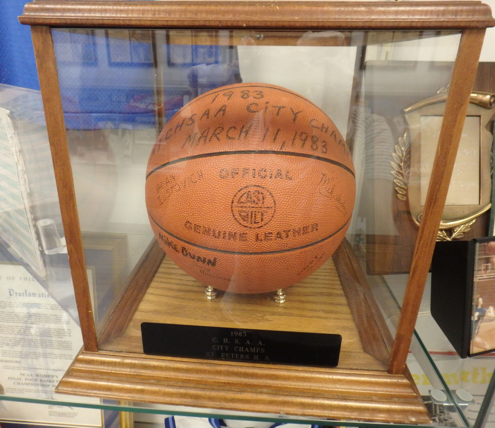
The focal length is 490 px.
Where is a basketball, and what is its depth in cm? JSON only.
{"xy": [249, 188], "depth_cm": 45.8}
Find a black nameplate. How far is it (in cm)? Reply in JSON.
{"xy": [240, 345], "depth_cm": 50.7}
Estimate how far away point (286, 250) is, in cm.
48.3
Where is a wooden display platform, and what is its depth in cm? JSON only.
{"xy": [252, 380], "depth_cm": 49.3}
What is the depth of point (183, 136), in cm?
48.8
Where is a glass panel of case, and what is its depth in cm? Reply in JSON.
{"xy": [212, 61], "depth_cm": 51.1}
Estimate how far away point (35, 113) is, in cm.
62.2
